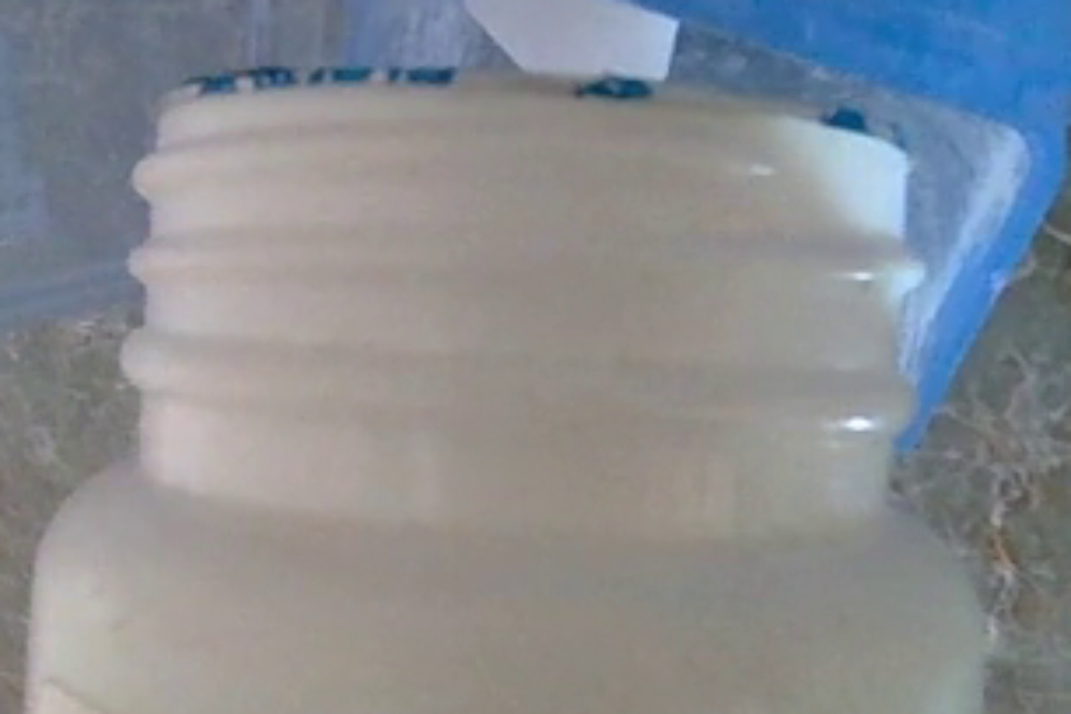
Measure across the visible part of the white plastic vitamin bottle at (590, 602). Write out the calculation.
Real size ~ 4.4 cm
Opposite edges: (36, 602), (971, 602)
Apparent size = 971 - 36 = 935 px
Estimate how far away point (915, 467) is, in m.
0.11
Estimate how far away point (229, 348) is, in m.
0.06
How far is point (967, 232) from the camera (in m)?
0.09
